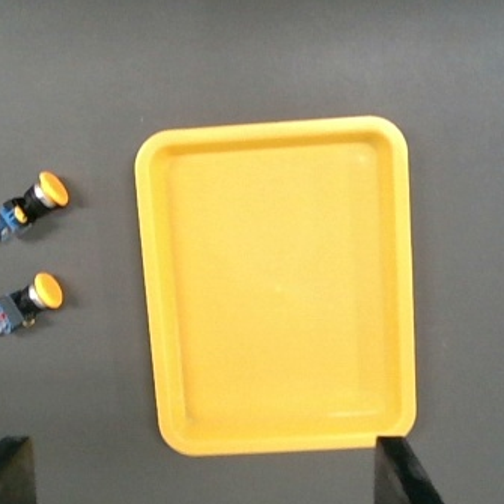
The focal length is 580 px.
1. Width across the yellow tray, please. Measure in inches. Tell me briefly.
roughly 10.6 inches
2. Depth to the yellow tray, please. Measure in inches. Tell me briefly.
Maybe 24.1 inches.
